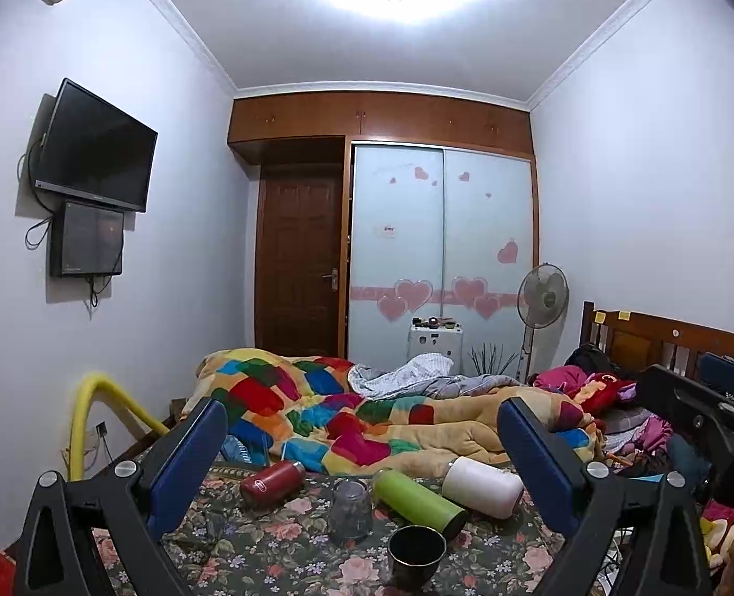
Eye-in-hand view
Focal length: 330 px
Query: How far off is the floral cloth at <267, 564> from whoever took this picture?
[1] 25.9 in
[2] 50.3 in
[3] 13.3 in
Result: [3]
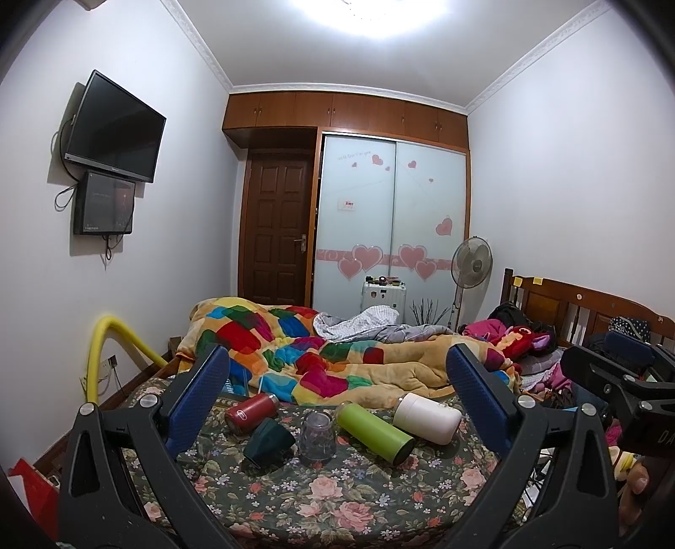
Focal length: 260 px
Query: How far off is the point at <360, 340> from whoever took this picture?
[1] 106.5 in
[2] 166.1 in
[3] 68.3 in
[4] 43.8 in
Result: [4]
